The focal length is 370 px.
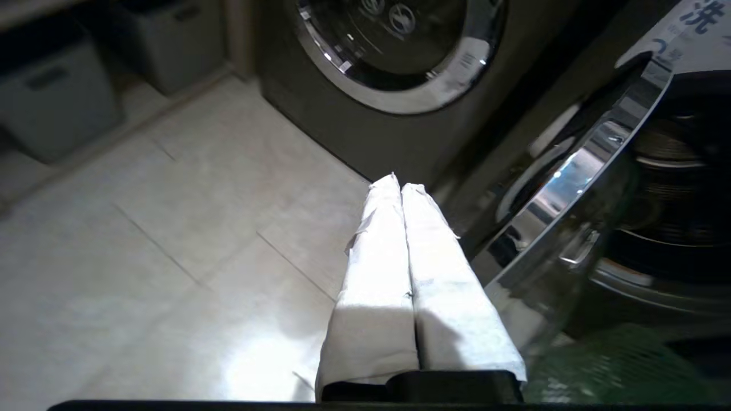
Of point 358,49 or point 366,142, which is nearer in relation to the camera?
point 358,49

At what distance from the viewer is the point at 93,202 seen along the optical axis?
100.2 centimetres

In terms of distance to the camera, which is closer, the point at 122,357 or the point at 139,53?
the point at 122,357

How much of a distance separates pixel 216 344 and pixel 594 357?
987 millimetres

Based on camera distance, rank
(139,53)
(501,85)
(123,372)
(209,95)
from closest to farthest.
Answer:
(501,85)
(123,372)
(139,53)
(209,95)

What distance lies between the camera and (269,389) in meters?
0.91

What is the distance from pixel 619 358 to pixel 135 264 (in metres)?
1.27

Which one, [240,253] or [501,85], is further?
[240,253]

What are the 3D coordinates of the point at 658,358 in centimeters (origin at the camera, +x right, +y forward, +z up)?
(68.5, 85.9, -34.6)

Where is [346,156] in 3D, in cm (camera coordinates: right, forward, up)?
(-6.0, 121.1, 17.7)

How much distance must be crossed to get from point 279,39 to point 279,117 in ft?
0.98

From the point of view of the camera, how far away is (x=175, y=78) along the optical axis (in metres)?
1.09

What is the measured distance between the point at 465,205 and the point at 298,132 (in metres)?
0.61

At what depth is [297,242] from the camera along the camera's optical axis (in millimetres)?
1096

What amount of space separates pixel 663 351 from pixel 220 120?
53.64 inches

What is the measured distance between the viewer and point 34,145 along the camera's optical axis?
0.88 m

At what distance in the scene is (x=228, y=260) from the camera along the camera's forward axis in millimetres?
1025

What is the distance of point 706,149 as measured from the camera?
0.62 metres

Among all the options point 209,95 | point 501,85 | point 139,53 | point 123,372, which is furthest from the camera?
point 209,95

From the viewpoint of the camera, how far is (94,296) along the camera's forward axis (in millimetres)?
909

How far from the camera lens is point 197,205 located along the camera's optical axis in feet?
3.52

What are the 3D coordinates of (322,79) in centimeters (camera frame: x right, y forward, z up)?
(-11.8, 103.2, 36.6)

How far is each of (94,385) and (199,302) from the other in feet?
0.90
